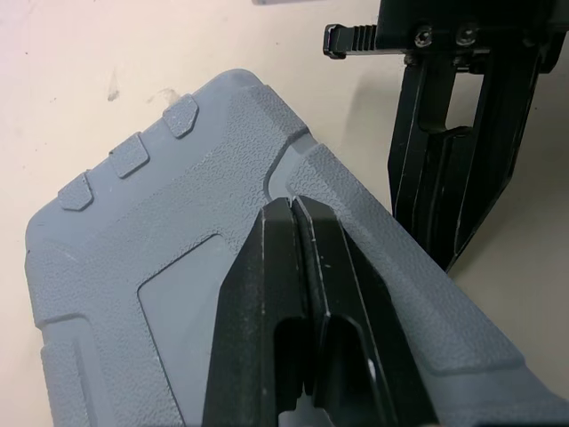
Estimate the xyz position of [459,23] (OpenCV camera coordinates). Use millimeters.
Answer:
(49, -54, 98)

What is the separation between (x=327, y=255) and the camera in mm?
67

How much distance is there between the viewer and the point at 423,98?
4.43 inches

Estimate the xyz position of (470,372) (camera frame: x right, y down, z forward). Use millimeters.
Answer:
(40, 35, 75)

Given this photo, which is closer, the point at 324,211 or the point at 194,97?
the point at 324,211

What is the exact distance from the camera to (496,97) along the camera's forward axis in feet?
0.339

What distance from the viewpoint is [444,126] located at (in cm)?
11.8

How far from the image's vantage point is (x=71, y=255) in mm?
117

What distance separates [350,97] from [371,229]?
0.339 ft

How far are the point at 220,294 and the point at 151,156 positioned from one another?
0.256 ft

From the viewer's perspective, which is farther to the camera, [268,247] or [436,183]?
[436,183]

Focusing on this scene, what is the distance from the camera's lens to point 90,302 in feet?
0.358

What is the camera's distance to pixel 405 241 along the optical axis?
98 millimetres

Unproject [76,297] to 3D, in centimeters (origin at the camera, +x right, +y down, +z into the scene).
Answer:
(-6.7, 2.7, 11.1)

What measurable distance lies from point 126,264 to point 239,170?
1.85 inches

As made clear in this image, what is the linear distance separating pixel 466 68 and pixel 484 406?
0.333ft

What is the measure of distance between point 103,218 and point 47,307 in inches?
1.30

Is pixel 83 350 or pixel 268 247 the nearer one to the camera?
pixel 268 247

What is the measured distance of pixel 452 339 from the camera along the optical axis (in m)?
0.079

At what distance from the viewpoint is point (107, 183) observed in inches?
4.96

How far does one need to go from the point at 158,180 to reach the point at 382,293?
0.088 metres
